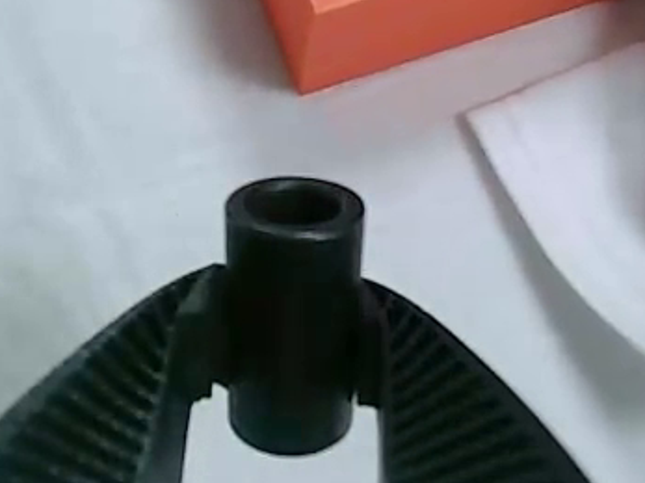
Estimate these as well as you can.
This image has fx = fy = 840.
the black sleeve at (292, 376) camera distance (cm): 13.3
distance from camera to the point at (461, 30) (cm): 22.4
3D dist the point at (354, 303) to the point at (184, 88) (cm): 11.5
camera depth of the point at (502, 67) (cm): 23.6
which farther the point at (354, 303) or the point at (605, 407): point at (605, 407)
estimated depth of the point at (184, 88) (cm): 22.5
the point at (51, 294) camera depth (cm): 21.1
